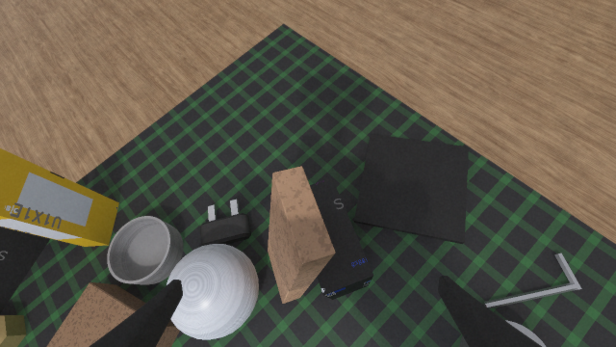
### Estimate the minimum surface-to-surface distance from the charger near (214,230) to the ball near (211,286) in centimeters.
Approx. 1.2 cm.

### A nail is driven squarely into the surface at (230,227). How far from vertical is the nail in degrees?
Approx. 0°.

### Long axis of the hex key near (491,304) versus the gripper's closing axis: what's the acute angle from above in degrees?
Approx. 11°.

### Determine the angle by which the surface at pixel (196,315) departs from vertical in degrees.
Approx. 56°.

